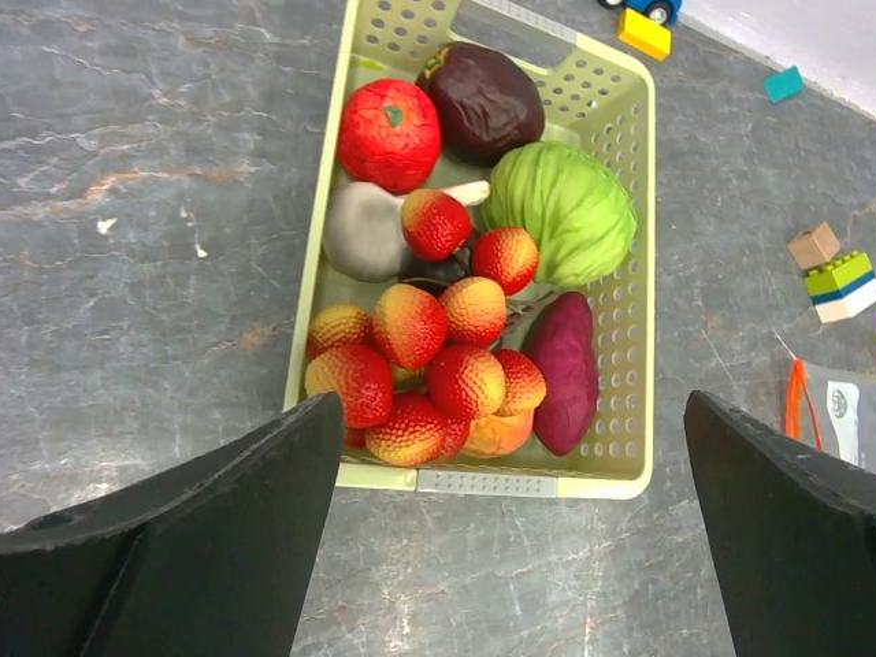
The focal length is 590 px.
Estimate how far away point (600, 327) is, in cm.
41.4
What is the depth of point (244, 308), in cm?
34.2
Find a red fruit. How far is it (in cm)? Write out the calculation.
Position in the image: (388, 133)
Edges: (374, 183), (410, 82)
Apparent size = √((410 - 374)² + (183 - 82)²) = 107 px
Actual size ≈ 6.1 cm
Depth = focal length · actual size / apparent size = 590 · 6.1 / 107 = 33.6 cm
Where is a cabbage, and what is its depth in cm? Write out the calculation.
Position in the image: (563, 212)
Edges: (501, 158), (618, 267)
Apparent size = √((618 - 501)² + (267 - 158)²) = 160 px
Actual size ≈ 9.9 cm
Depth = focal length · actual size / apparent size = 590 · 9.9 / 160 = 36.5 cm
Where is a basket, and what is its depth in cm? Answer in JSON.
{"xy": [479, 482], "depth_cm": 30.1}
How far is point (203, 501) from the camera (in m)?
0.08
